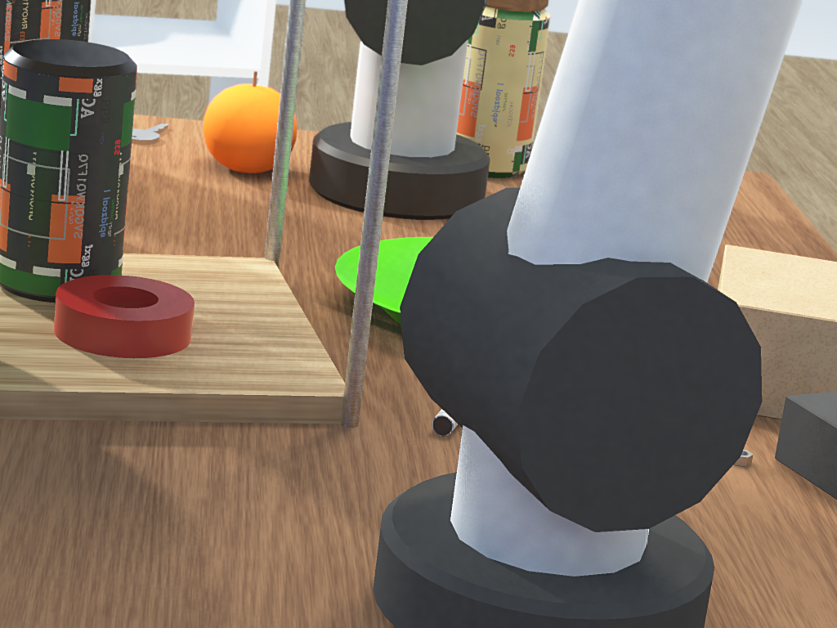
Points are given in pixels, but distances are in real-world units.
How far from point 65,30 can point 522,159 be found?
0.38 meters

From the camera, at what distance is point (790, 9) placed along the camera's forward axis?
2.547 ft

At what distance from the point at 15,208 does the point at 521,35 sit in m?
0.47

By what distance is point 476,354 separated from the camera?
2.614 ft

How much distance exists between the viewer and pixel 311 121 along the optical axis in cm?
458.0

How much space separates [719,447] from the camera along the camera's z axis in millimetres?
804

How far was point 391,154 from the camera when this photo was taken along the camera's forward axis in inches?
54.07

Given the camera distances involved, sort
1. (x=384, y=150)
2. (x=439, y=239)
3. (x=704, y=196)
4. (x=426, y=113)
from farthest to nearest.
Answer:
(x=426, y=113), (x=384, y=150), (x=439, y=239), (x=704, y=196)

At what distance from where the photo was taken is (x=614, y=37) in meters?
0.77

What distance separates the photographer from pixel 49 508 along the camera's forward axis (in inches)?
35.61

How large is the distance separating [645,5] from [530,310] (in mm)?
114

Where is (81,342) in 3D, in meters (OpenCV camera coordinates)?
(-0.160, 0.013, 1.042)

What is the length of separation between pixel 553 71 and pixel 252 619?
4572 millimetres

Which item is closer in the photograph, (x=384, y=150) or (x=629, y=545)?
(x=629, y=545)

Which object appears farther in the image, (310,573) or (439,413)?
(439,413)

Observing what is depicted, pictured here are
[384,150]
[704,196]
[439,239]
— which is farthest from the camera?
[384,150]

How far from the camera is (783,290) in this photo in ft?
3.68

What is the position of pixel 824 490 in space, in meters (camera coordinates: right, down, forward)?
(0.189, 0.082, 1.019)

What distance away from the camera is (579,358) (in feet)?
2.51

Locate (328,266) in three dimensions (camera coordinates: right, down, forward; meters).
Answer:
(-0.052, -0.027, 1.258)

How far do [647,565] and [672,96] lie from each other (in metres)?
0.18

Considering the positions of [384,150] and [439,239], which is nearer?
[439,239]

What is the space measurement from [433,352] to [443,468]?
0.562 feet
